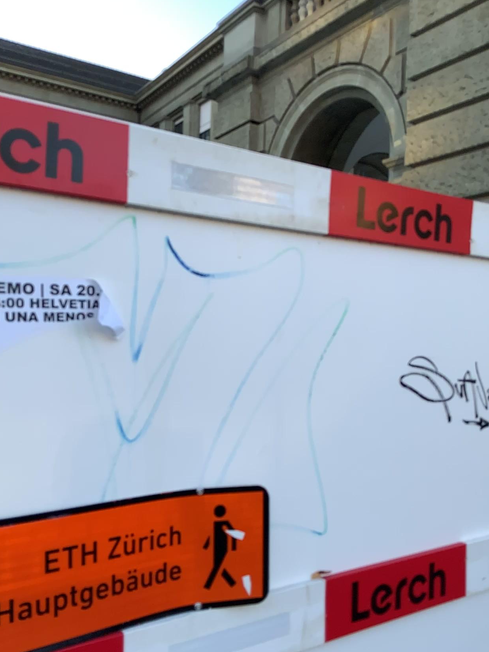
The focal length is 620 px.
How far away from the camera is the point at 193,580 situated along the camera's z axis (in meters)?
1.26

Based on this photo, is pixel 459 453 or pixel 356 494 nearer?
pixel 356 494

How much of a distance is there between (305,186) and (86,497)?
2.70 feet

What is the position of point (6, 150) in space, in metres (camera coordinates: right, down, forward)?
(-0.41, -0.30, 1.07)

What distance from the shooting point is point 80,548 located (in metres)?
1.13

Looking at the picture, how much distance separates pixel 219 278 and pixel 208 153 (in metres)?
0.26

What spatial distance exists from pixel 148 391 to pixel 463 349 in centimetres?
97

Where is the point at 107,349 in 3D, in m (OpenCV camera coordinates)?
(-0.26, 0.05, 1.19)

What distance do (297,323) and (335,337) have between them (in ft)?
0.41

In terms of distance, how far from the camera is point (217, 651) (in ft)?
4.23

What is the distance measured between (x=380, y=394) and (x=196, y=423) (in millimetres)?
541

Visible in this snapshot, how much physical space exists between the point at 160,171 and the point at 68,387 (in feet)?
1.52

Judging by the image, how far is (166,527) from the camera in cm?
123

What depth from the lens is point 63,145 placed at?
3.69 ft

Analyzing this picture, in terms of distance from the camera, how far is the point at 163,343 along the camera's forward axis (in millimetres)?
1257

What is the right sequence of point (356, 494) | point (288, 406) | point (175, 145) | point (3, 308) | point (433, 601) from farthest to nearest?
1. point (433, 601)
2. point (356, 494)
3. point (288, 406)
4. point (175, 145)
5. point (3, 308)

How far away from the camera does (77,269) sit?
1.16m

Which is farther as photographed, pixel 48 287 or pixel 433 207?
pixel 433 207

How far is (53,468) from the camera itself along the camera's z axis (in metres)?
1.13

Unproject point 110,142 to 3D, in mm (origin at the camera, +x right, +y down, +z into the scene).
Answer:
(-254, -348, 1181)

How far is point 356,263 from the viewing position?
5.06ft

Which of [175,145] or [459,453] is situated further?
[459,453]

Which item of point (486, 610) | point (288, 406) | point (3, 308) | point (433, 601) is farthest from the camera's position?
point (486, 610)
